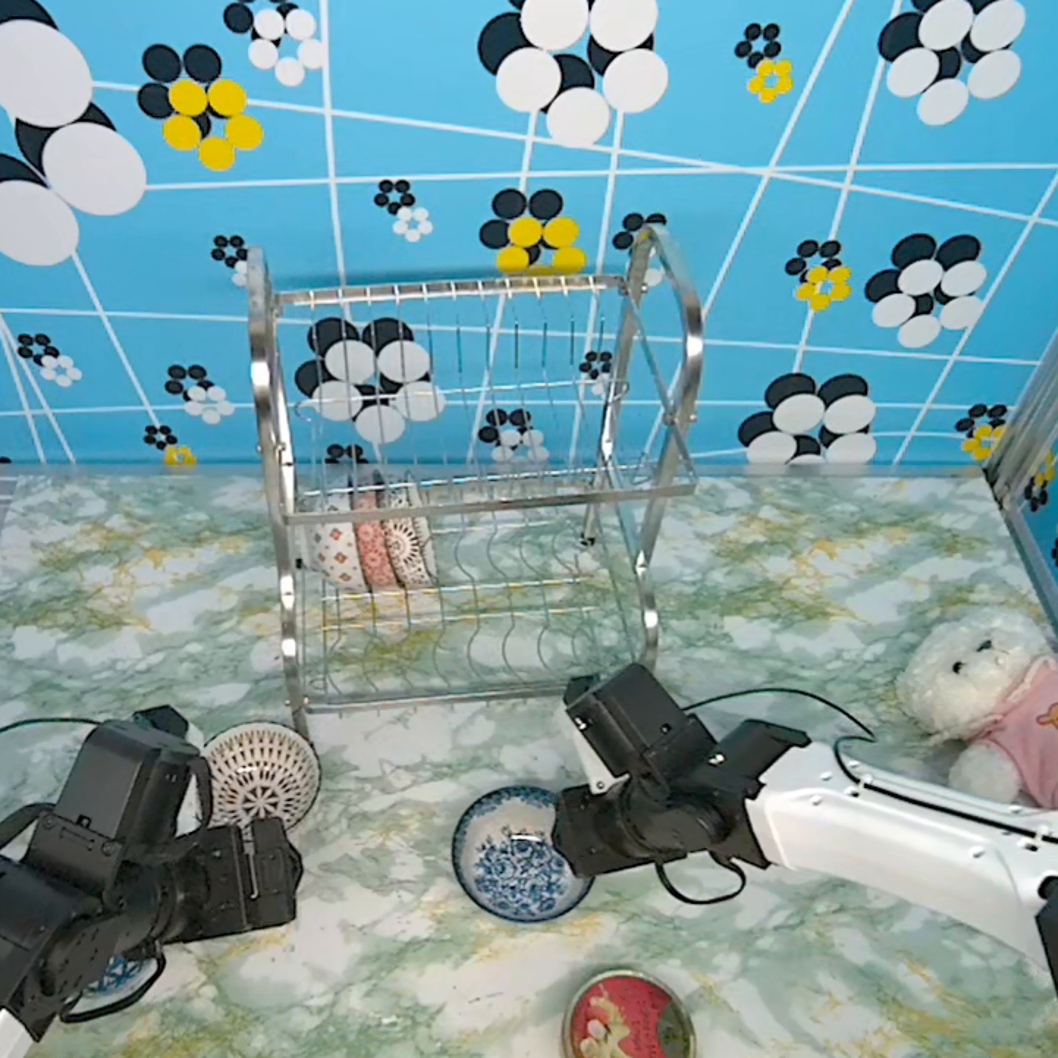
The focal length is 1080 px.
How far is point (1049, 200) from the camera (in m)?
1.003
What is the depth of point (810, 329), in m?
1.125
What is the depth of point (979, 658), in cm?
95.3
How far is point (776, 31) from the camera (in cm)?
90.2
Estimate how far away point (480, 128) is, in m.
0.958
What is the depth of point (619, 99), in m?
0.943
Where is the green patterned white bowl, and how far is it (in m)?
(335, 542), 0.988 m
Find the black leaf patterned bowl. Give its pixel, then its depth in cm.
(379, 571), 100.2 cm
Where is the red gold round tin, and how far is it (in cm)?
(630, 1041), 80.6 cm
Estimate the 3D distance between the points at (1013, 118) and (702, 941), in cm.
75.8
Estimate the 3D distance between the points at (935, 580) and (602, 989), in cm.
59.2
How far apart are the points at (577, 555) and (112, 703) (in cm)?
49.3
